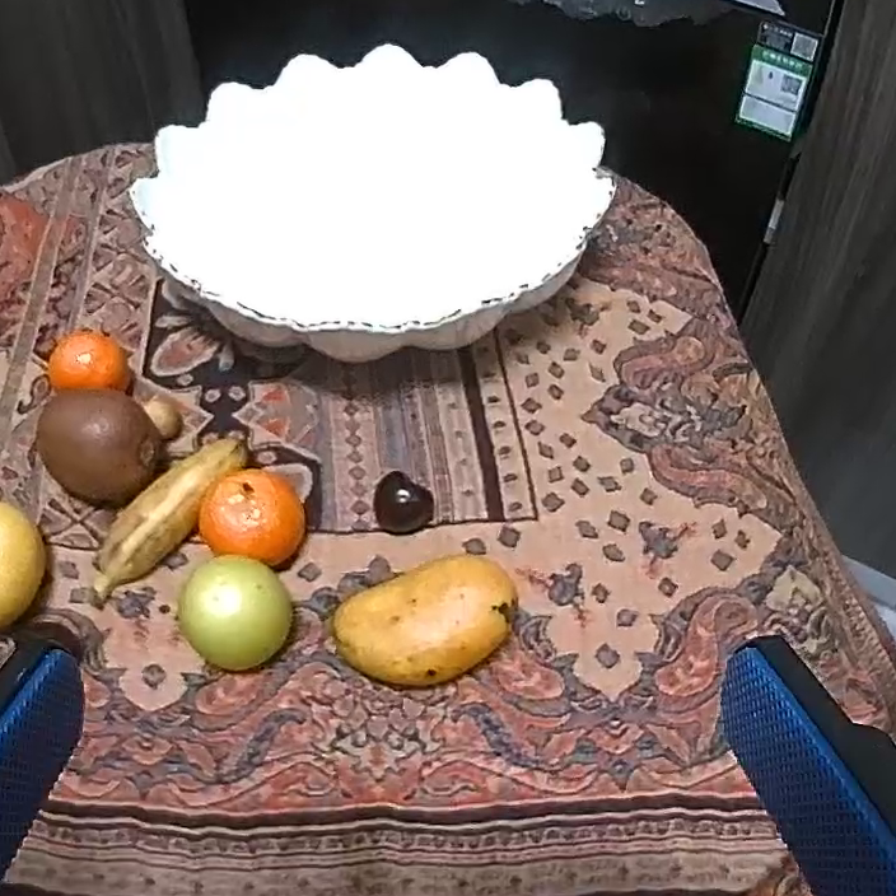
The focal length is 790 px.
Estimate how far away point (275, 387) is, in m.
0.431
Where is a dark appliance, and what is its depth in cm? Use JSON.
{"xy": [676, 5], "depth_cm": 47.5}
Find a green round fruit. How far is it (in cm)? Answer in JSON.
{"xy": [231, 609], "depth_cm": 30.5}
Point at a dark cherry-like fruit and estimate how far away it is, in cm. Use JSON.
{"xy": [400, 500], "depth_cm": 35.9}
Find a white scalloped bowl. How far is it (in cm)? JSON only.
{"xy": [442, 195], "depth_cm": 51.4}
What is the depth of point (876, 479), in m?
0.681
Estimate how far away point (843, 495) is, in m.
0.722
